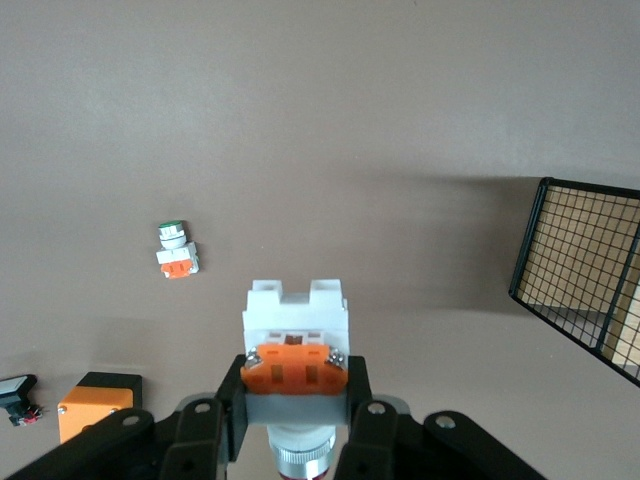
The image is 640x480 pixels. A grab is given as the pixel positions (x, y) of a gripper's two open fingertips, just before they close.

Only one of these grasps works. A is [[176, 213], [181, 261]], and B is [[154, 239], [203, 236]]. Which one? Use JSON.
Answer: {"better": "B", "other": "finger_hits_object"}

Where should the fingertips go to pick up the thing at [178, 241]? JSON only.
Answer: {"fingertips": [[154, 251], [202, 243]]}

